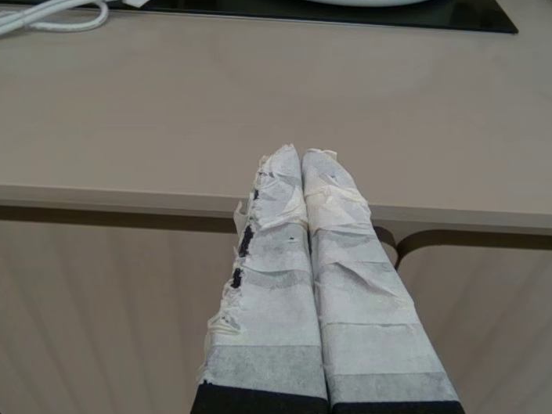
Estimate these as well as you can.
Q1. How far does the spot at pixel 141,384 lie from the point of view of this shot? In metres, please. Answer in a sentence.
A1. From where the picture was taken, the spot at pixel 141,384 is about 0.558 m away.

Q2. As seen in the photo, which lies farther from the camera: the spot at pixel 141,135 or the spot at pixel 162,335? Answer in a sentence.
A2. Of the spot at pixel 141,135 and the spot at pixel 162,335, the camera is farther from the spot at pixel 162,335.

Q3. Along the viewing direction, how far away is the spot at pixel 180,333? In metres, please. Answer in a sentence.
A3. The picture puts the spot at pixel 180,333 at a depth of 0.477 m.

